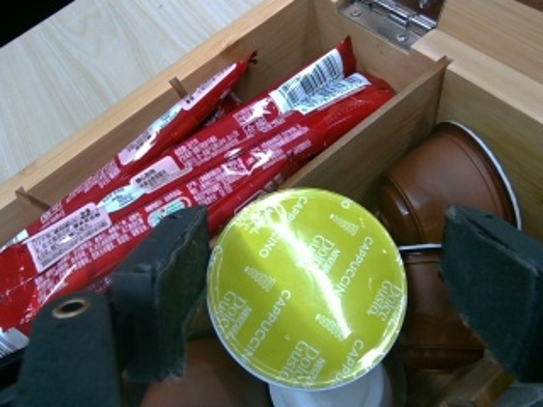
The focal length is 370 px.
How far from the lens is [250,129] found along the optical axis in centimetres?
13.3

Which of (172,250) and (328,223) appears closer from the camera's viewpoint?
(172,250)

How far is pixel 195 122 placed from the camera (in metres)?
0.14

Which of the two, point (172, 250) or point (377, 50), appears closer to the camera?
point (172, 250)

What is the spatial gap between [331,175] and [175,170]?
52 mm

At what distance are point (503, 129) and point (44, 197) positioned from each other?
0.16 metres

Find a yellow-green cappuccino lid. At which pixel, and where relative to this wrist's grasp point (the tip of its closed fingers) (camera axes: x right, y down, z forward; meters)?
[307, 272], offset (-0.006, 0.012, -0.015)

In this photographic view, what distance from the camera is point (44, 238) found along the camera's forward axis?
11.7cm

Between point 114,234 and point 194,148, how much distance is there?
1.59 inches

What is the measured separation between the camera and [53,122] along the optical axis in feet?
0.90

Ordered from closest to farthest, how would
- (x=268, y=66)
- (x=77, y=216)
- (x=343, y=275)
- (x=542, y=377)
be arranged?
1. (x=542, y=377)
2. (x=343, y=275)
3. (x=77, y=216)
4. (x=268, y=66)

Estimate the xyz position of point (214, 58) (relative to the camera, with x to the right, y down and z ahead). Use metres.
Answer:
(-0.022, -0.057, 0.146)

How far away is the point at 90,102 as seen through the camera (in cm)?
27.5

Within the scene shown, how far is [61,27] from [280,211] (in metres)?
0.34

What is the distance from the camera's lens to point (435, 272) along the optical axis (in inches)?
4.01

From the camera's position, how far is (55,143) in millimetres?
265

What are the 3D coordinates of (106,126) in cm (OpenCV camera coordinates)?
(-6.2, -2.9, 14.3)

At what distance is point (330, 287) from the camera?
0.312 ft
